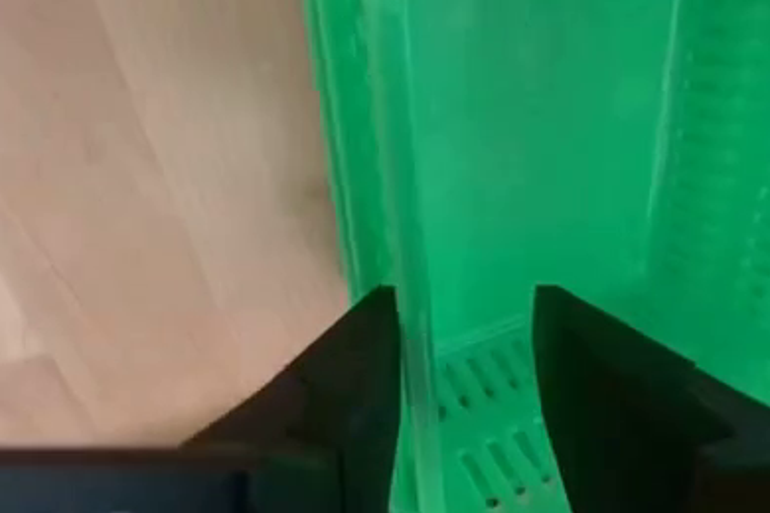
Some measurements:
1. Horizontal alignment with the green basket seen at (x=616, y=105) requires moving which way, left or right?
My answer: right.
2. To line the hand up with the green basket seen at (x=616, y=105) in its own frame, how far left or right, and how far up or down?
Move 5.8 centimeters to the right and 2.1 centimeters up.
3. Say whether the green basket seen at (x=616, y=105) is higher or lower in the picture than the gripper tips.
In the picture, the green basket seen at (x=616, y=105) appears higher than the gripper tips.
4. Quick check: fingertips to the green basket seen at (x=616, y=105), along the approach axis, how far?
That'd be 10.8 centimeters.
